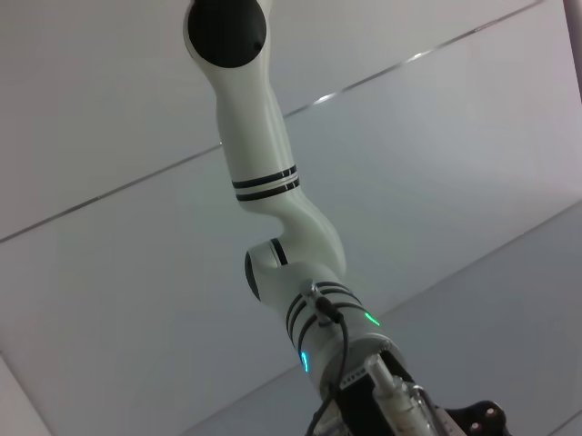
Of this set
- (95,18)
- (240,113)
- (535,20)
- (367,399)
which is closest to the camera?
(367,399)

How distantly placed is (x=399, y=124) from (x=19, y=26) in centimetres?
58.4

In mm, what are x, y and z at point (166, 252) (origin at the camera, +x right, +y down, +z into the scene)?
(-198, 50, 837)

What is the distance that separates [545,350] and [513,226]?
341mm

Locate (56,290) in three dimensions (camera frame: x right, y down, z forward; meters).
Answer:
(-0.341, 0.101, 0.789)

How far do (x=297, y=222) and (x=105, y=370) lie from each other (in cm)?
50.2

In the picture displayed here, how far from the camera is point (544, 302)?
89.6 centimetres

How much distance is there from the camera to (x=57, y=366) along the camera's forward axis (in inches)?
31.91

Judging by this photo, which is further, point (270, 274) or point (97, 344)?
point (97, 344)

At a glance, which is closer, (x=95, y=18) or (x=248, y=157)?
(x=248, y=157)

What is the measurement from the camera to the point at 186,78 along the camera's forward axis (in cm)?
79.7

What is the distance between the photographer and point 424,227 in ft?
3.304

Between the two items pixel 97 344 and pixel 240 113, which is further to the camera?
pixel 97 344

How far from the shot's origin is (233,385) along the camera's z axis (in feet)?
3.045

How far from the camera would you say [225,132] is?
1.517 ft

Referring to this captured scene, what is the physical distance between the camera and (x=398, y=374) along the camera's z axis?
0.354 meters

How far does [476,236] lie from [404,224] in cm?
16.6

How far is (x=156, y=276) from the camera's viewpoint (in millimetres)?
839

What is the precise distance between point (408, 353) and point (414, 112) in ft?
1.333

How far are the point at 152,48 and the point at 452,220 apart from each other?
1.979ft

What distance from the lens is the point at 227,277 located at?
2.897ft

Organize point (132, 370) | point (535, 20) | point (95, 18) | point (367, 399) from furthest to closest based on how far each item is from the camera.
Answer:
point (535, 20) > point (132, 370) > point (95, 18) > point (367, 399)

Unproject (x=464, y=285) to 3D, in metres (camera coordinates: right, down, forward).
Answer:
(0.306, 0.122, 1.015)
